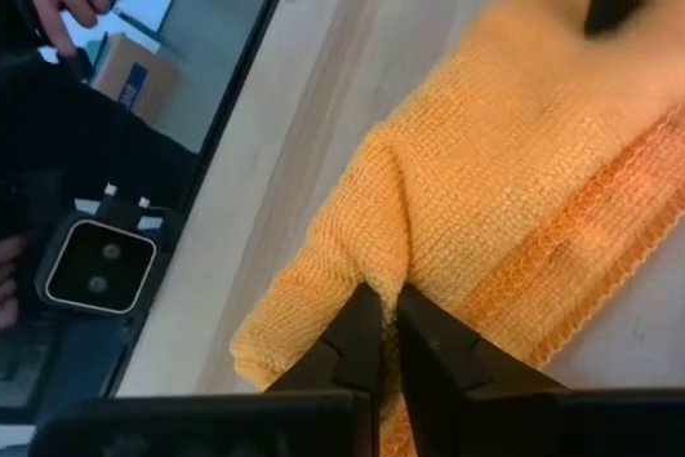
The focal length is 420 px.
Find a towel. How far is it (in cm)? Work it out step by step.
Pixel: (525, 178)
Edge pixels: (406, 99), (615, 288)
Size in the image = √((615 − 406)² + (288 − 99)²) = 282 px
Real size ≈ 6.7 cm
Depth = focal length × real size / size in the image = 420 × 6.7 / 282 = 10.0 cm
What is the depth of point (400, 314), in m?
0.092
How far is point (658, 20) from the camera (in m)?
0.089
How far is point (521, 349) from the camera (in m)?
0.099
